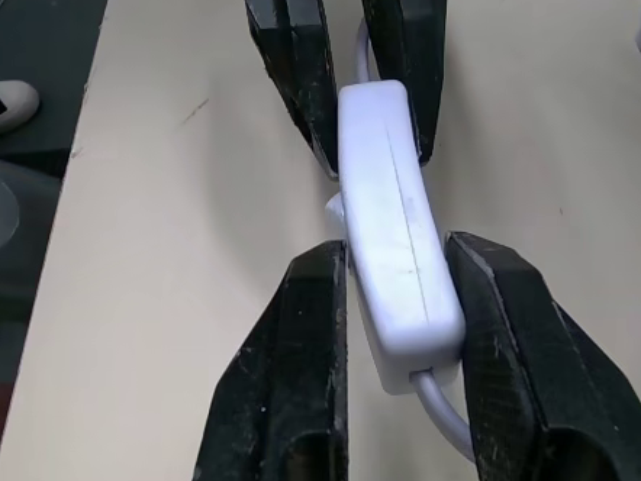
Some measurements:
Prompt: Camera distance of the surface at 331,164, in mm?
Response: 113 mm

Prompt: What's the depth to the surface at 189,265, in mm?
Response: 187 mm

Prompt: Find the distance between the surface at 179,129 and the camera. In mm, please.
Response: 210 mm

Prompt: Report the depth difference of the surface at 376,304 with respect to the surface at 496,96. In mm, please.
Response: -126 mm

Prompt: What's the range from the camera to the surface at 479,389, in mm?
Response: 77 mm

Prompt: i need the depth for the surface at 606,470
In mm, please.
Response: 59 mm

